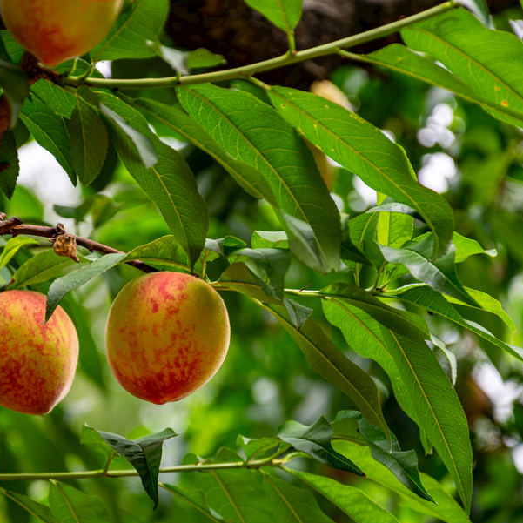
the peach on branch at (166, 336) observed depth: 51.1 centimeters
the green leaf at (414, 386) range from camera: 53.2 centimeters
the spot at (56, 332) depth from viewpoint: 59.1 centimeters
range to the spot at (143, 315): 51.6 centimeters
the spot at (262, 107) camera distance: 47.9 centimeters
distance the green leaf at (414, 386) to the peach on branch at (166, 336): 13.4 centimeters
